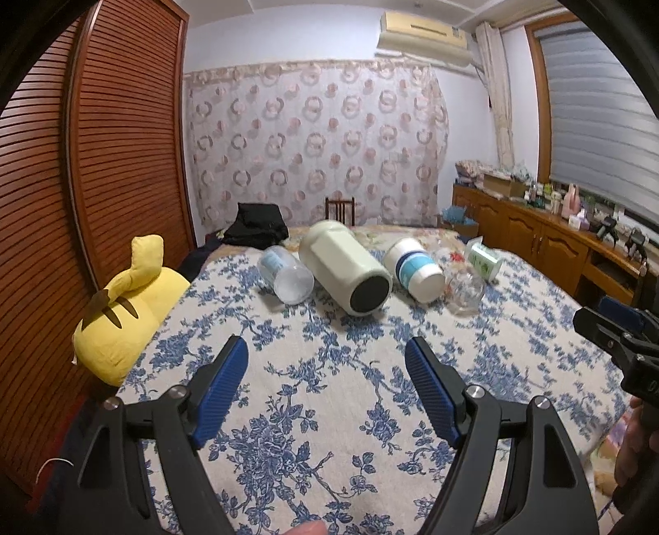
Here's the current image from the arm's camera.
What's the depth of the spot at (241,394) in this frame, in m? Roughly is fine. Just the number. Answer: 0.20
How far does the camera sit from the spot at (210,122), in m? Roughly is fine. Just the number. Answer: 1.70
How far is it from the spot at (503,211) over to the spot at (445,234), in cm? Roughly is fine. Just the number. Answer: 58
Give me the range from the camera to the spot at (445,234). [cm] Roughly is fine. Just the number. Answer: 140
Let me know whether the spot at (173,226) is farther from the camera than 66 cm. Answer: yep
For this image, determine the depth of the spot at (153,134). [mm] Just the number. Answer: 760
